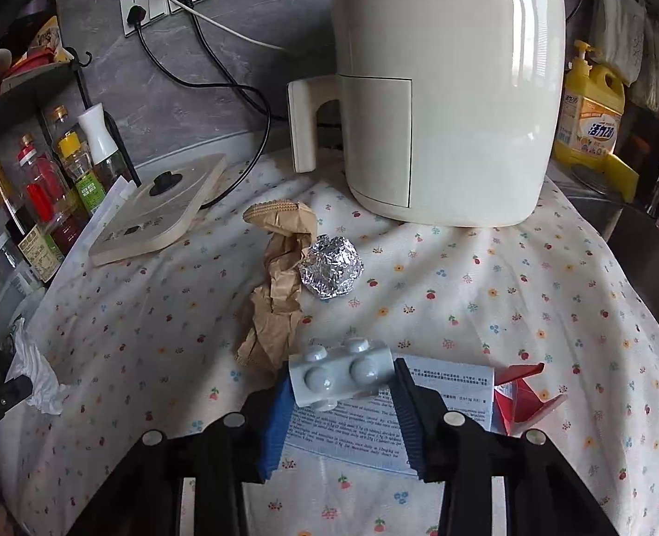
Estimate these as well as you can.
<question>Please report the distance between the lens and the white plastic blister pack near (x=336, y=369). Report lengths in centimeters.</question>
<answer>Approx. 10.8 centimeters.</answer>
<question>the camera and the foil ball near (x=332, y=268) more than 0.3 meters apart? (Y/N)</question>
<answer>N.</answer>
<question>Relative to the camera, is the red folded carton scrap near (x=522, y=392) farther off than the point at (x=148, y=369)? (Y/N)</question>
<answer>N.</answer>
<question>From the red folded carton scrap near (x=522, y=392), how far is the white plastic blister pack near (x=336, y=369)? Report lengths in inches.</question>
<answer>Approx. 4.7 inches.</answer>
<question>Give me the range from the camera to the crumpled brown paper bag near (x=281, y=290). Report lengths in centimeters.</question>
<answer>Approx. 19.9 centimeters.</answer>
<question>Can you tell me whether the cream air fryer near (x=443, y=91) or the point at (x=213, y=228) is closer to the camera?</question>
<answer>The cream air fryer near (x=443, y=91).</answer>
